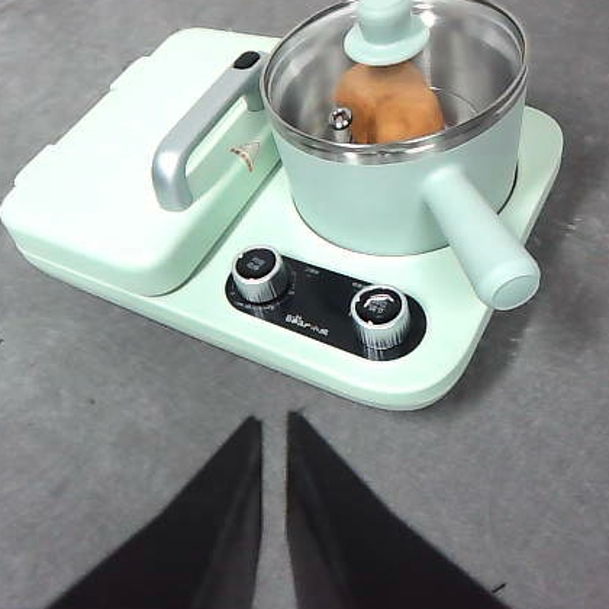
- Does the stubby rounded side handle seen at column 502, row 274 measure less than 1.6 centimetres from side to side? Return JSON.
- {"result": false}
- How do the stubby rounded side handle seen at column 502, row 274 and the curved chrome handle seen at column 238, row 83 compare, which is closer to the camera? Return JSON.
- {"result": "stubby rounded side handle"}
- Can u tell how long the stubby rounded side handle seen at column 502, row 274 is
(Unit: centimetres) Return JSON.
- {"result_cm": 8.8}
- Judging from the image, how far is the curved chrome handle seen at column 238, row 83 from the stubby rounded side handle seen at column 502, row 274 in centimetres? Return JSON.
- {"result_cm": 23.2}
